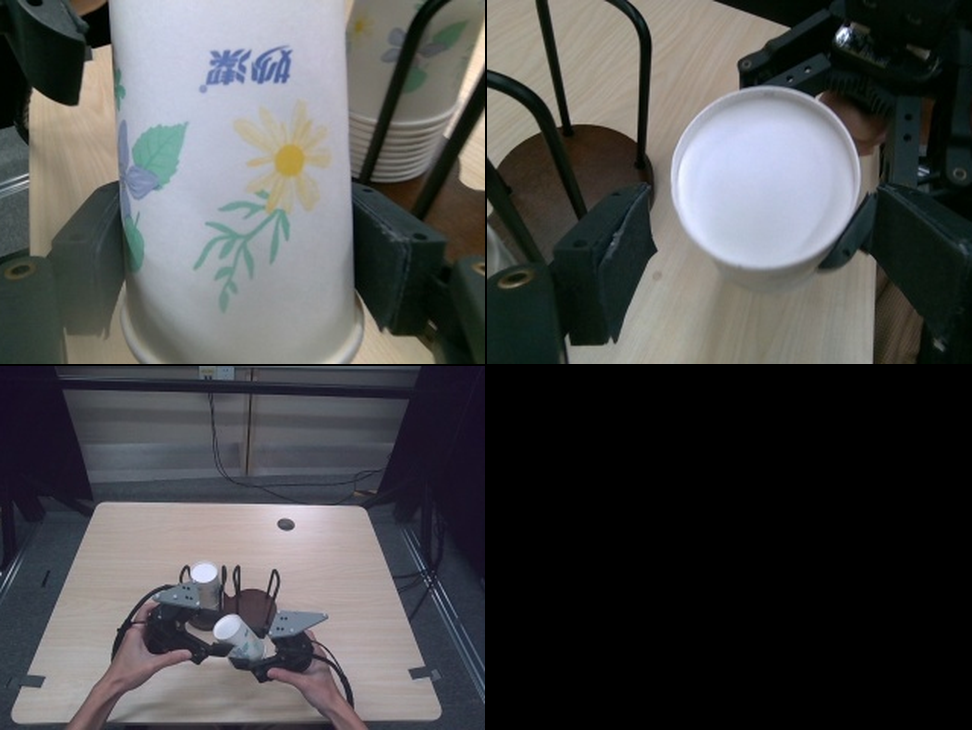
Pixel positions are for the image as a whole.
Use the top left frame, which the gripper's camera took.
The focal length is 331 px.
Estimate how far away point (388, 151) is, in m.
0.187
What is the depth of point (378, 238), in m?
0.065
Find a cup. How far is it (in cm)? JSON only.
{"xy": [240, 175], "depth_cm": 5.4}
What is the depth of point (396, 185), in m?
0.202
